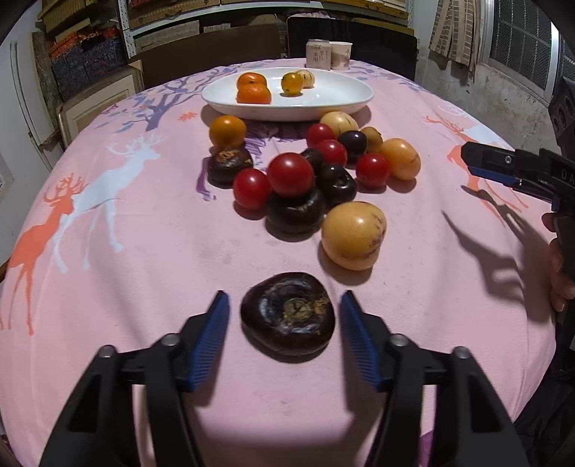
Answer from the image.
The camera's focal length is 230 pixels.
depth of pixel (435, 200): 7.0 inches
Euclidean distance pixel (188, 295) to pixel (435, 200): 8.4 inches
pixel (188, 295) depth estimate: 5.0 inches
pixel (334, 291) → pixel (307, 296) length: 1.1 inches
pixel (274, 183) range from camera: 5.5 inches
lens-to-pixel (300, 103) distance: 11.8 inches
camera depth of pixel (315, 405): 3.5 inches
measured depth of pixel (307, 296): 4.3 inches
